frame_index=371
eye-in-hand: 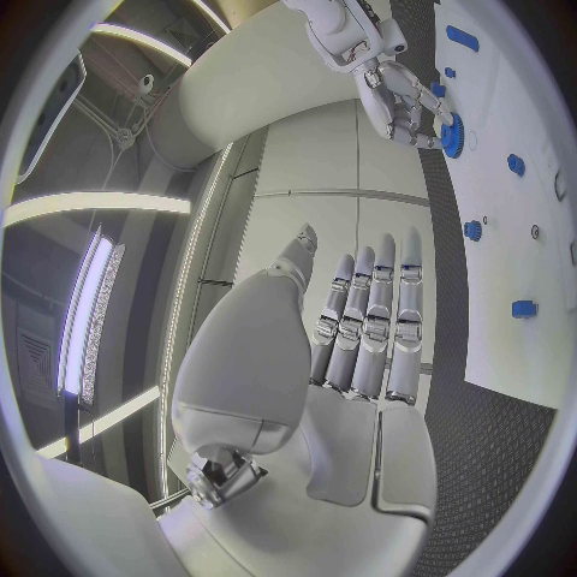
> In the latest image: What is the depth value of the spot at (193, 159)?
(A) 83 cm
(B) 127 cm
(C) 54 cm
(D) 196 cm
B
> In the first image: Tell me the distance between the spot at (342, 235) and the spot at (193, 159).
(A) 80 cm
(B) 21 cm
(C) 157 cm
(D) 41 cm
C
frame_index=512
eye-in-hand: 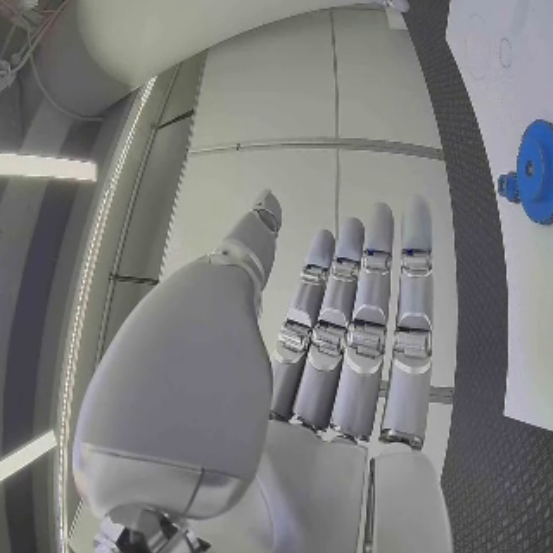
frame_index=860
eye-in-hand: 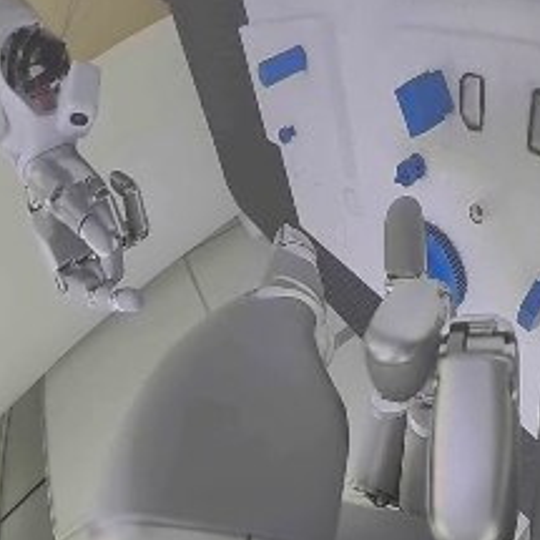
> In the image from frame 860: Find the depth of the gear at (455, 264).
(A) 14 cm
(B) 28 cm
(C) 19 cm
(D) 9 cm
C
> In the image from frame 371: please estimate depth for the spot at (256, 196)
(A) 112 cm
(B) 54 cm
A
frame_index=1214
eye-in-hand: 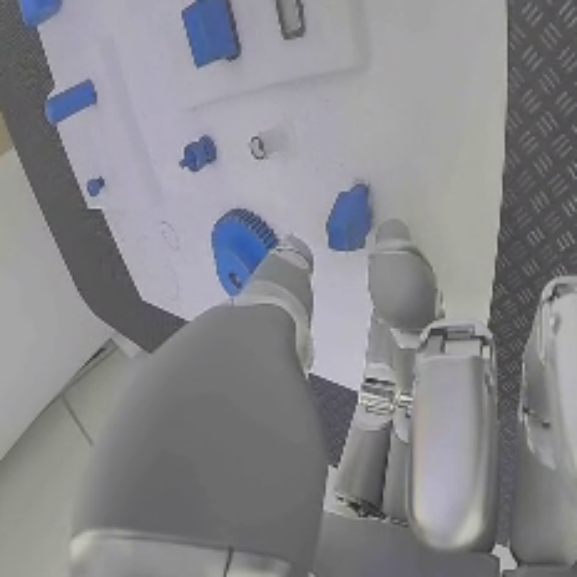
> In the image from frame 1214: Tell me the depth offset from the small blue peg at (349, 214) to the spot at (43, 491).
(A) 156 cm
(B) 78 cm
B
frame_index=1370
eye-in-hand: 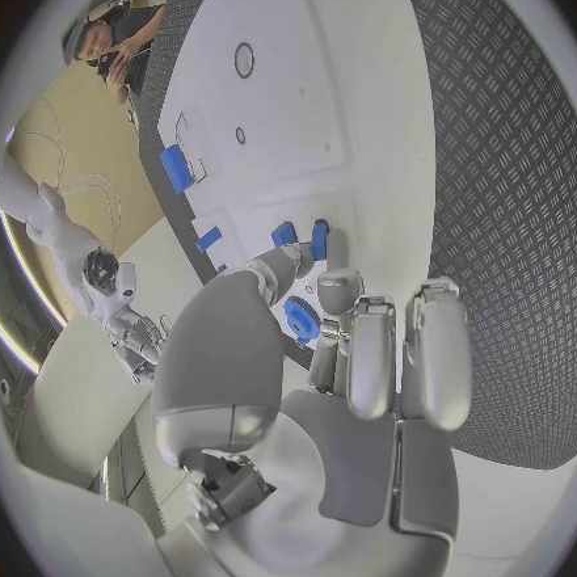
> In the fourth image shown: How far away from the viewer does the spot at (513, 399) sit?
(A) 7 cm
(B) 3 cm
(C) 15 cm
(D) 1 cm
C
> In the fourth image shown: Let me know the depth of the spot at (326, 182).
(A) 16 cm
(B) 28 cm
A
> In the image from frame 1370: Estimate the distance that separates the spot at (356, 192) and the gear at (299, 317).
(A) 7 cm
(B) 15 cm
B
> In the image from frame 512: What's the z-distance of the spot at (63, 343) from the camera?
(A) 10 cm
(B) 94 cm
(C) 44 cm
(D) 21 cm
B
